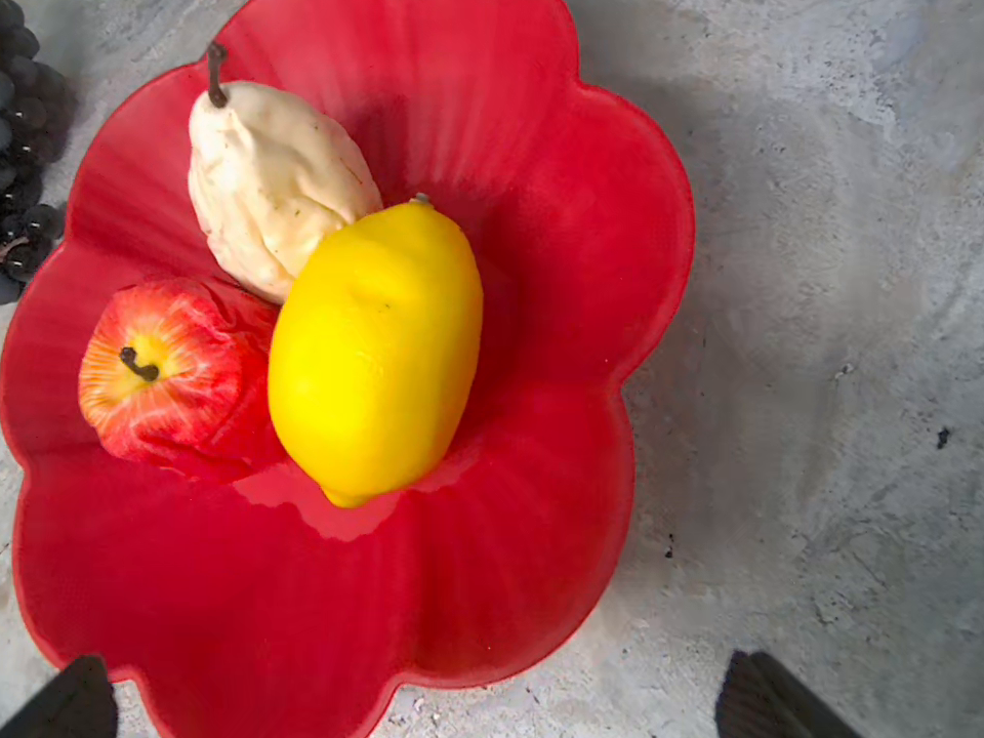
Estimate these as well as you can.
Operator: For a 1 in opening, is the big smooth lemon seen at (x=373, y=350) narrow enough?
Robot: No
Operator: i need the depth for the big smooth lemon seen at (x=373, y=350)
Robot: 7.8 in
Operator: What's the depth of the red apple seen at (x=163, y=375) in this frame?
Robot: 8.6 in
Operator: What is the direct line distance between the red apple seen at (x=163, y=375) and the fruit bowl seen at (x=327, y=626)?
Robot: 3.5 in
